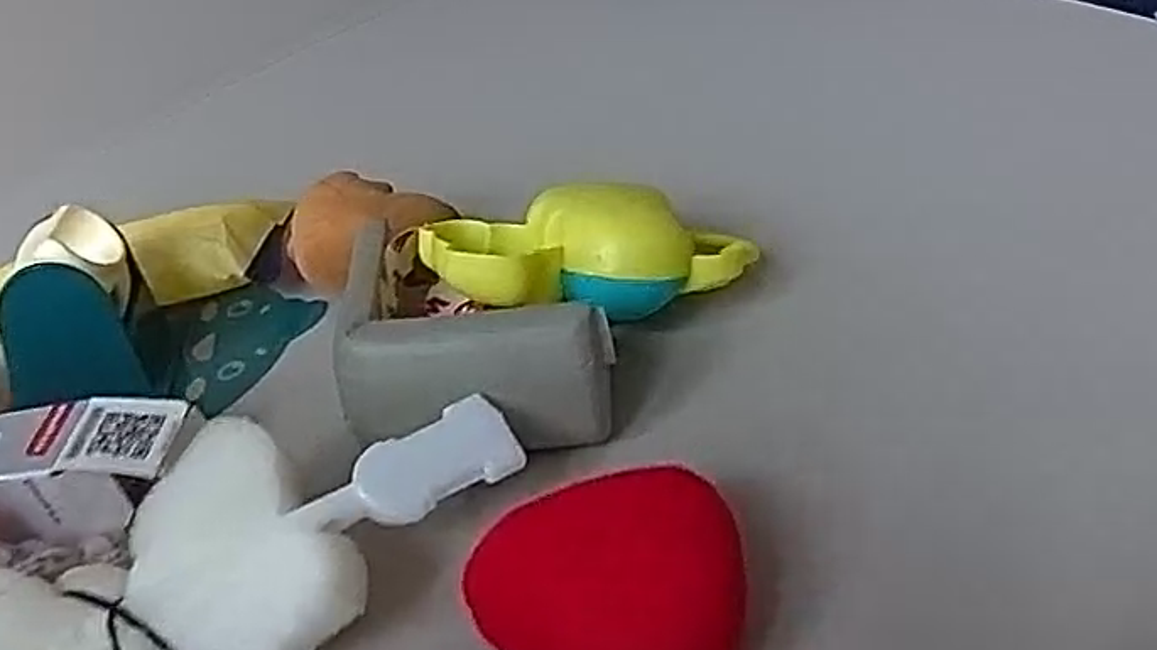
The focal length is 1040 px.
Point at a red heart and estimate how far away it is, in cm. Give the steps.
Location: (607, 583)
Opposite edges: (473, 618), (746, 579)
Apparent size = sqrt((746 - 473)**2 + (618 - 579)**2) = 276 px
Real size ~ 4.6 cm
Distance from the camera = focal length * real size / apparent size = 1040 * 4.6 / 276 = 17.3 cm
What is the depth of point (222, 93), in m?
0.454
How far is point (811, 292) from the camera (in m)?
0.245
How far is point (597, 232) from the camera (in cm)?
22.7
